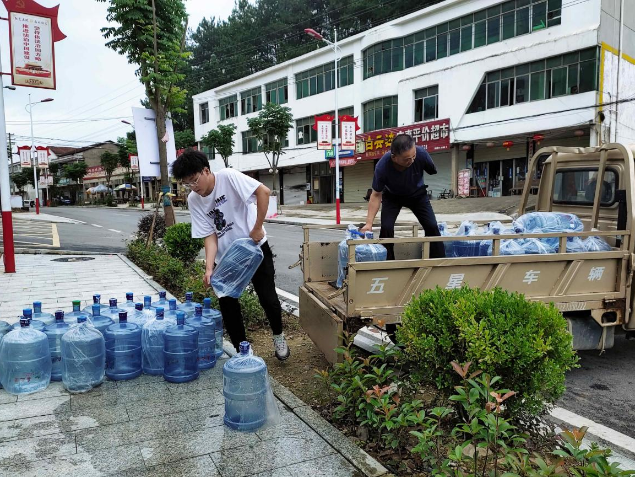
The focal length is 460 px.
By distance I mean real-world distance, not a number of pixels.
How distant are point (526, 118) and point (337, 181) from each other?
9.70 metres

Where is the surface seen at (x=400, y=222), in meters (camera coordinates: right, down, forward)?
(0.92, -0.18, 5.10)

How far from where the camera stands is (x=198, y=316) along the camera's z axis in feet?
12.1

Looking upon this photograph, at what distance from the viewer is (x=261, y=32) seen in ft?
163

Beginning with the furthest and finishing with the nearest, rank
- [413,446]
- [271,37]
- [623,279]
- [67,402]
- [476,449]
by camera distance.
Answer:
[271,37] → [623,279] → [67,402] → [413,446] → [476,449]

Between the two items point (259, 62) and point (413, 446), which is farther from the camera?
point (259, 62)

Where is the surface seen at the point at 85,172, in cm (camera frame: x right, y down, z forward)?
(-2933, -830, 5873)

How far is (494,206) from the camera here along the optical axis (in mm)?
21743

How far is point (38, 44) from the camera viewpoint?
7.84 metres

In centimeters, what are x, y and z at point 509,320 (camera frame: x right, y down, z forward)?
(96, 41, 230)

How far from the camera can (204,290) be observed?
5.38 metres

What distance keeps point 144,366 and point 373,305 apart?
1872mm

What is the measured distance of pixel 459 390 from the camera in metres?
2.09

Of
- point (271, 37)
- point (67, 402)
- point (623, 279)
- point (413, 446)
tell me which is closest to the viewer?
point (413, 446)

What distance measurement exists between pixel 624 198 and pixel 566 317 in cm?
115

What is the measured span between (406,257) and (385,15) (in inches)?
1513

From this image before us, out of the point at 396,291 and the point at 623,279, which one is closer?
the point at 396,291

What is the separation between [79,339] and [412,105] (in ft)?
86.0

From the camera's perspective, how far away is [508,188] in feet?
84.0

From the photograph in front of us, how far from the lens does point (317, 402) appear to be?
3.20m

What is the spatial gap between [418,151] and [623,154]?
1784 mm

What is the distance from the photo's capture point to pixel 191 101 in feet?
172

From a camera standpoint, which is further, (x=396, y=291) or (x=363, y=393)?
(x=396, y=291)
